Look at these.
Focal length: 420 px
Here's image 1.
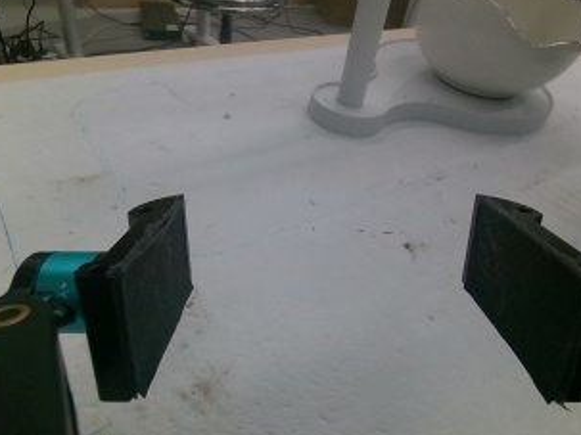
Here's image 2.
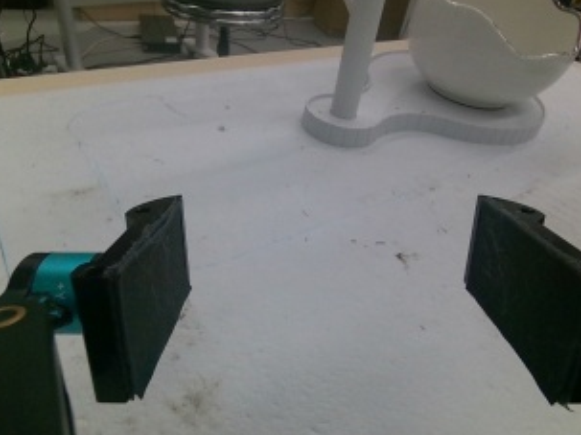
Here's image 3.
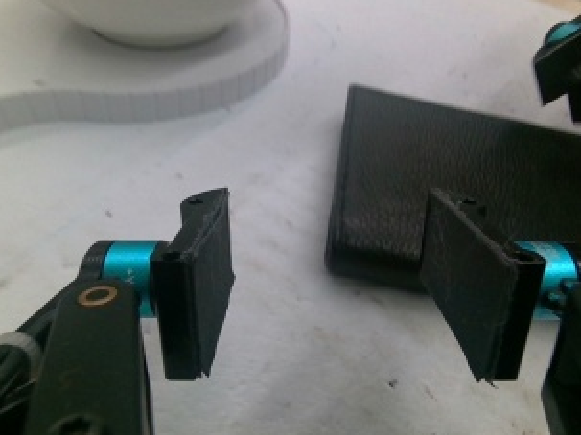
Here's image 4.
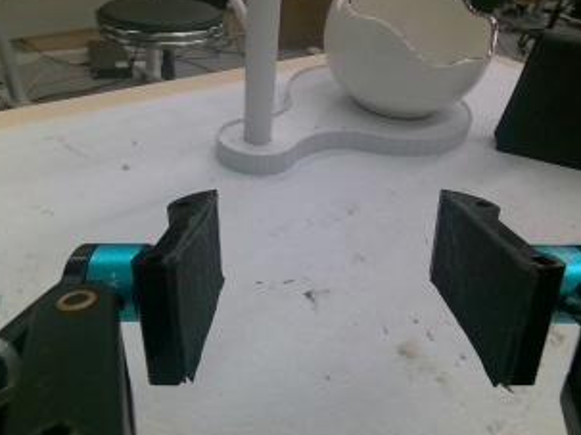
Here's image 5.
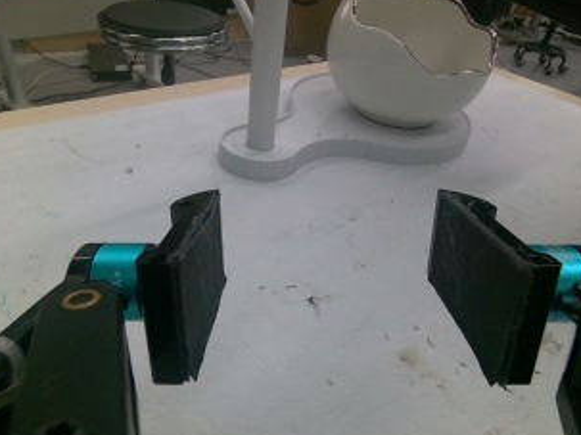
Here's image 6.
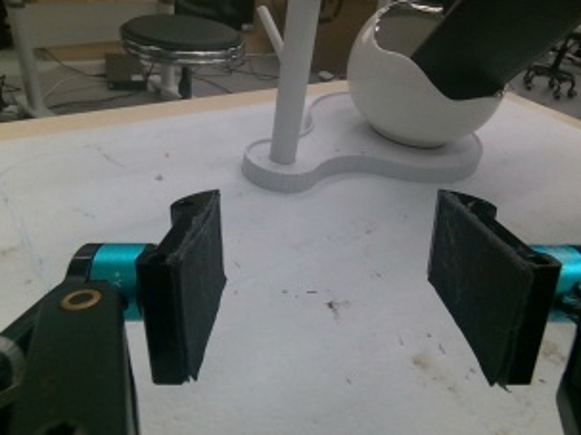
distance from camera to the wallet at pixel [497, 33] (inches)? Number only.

11

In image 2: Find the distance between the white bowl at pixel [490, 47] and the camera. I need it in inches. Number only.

12

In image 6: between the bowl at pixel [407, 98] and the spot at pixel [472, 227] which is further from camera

bowl at pixel [407, 98]

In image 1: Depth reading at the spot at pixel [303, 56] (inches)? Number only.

16

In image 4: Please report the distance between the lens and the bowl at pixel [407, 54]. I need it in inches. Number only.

11

